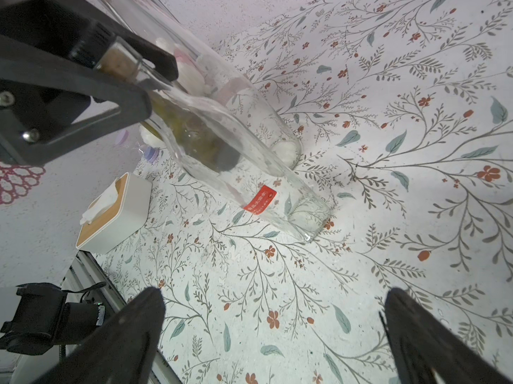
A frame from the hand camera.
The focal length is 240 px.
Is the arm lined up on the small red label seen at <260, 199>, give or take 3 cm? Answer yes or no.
No

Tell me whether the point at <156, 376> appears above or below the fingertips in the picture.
Below

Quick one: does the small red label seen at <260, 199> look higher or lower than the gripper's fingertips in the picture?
Higher

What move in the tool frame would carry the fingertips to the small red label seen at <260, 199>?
Left 1.5 cm, then down 3.8 cm, then forward 12.6 cm

